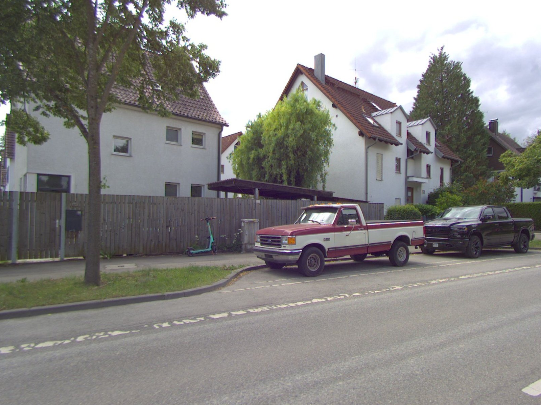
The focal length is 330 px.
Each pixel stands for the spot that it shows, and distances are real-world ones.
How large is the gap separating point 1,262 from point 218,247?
6.08 m

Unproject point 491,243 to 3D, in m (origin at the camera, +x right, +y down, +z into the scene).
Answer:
(8.73, 1.55, 13.25)

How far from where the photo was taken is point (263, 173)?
62.0 ft

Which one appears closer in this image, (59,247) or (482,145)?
(59,247)

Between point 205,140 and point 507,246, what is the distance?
15537mm

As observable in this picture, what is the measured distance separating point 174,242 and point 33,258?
161 inches

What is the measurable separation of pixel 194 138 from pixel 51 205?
1135 centimetres

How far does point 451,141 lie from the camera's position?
109ft

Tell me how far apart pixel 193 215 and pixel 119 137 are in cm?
658

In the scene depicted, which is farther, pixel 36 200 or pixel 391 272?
pixel 36 200

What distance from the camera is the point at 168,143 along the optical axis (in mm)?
16547

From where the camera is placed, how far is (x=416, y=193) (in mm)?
25092

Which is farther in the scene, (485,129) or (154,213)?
(485,129)

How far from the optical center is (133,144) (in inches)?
607

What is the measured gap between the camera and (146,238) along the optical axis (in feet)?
35.1

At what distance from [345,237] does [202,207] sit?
5.27 m

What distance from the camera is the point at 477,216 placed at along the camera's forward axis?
41.9ft

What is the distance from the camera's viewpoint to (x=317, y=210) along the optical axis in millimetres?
9503

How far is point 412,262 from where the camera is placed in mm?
10262

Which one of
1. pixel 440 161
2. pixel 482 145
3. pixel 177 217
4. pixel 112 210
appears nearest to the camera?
pixel 112 210

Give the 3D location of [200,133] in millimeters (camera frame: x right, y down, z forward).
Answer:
(-3772, -3566, 17952)

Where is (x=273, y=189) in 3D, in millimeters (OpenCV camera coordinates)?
(105, -587, 15513)

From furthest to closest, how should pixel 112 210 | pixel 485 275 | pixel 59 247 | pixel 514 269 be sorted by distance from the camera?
pixel 112 210, pixel 59 247, pixel 514 269, pixel 485 275
